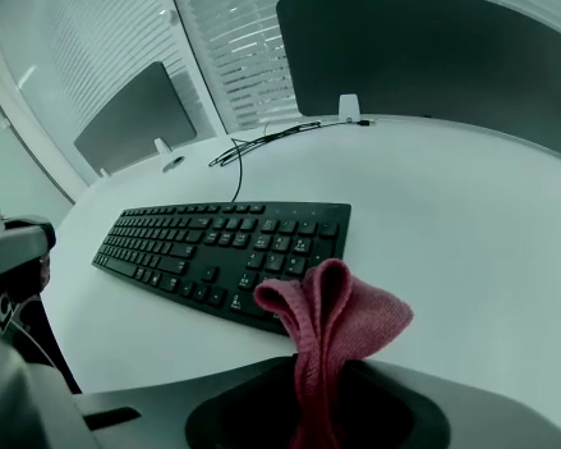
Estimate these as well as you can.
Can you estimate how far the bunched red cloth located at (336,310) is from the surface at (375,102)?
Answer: 40.2 centimeters
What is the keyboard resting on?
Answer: A white table
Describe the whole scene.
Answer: A black keyboard with a bundled cable lies on a white table, with dark screen-like panels on pale stands behind it. A bunched red cloth is held by the dark gripper at the bottom of the view. Slatted blinds are visible in the background.
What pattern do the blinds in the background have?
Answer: Parallel slats, like stripes
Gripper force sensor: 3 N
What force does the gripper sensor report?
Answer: 3 N
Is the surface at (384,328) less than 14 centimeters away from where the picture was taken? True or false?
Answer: true
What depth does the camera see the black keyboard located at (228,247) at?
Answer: 19.3 centimeters
